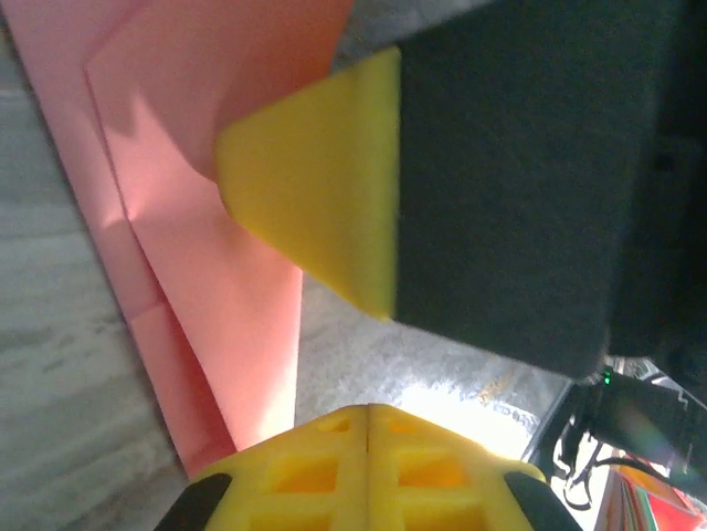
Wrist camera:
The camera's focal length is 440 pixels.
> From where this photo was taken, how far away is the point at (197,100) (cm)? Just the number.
7.9
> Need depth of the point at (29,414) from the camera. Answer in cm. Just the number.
6.9
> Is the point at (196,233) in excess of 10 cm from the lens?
No.
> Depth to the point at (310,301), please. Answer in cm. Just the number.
11.2
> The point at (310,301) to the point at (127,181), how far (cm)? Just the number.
5.3
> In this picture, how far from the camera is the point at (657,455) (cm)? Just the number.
32.9
